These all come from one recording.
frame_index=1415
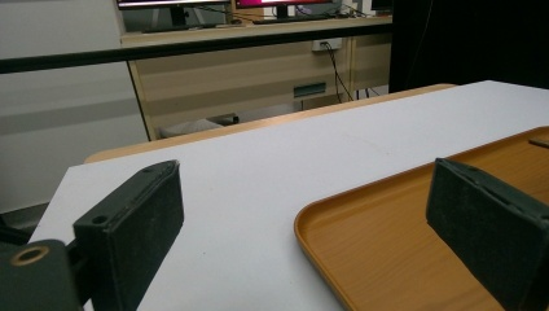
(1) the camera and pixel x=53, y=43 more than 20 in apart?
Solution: yep
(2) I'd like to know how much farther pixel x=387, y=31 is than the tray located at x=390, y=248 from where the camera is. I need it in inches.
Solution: about 43.8 in
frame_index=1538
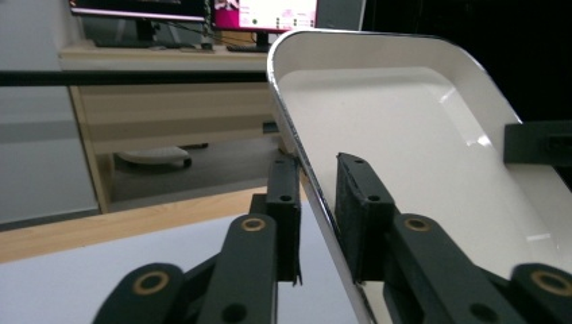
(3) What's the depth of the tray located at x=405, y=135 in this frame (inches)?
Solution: about 7.1 in
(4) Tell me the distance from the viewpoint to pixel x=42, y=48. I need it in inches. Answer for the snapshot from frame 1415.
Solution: about 41.1 in
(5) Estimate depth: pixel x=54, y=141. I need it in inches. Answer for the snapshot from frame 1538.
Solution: about 43.5 in
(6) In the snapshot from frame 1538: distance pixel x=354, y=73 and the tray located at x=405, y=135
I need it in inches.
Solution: about 2.1 in
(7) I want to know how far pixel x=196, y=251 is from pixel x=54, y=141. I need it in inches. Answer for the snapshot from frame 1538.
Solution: about 43.5 in
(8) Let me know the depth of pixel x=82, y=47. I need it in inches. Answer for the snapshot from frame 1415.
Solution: about 42.8 in
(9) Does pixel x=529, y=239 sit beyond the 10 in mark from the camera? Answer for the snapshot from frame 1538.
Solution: nope
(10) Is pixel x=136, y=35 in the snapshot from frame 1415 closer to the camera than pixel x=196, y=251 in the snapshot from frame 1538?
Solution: nope
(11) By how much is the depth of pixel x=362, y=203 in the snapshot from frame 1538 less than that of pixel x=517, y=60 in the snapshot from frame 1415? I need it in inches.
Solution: 38.1 in
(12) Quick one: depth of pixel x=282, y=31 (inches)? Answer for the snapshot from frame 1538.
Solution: about 62.9 in
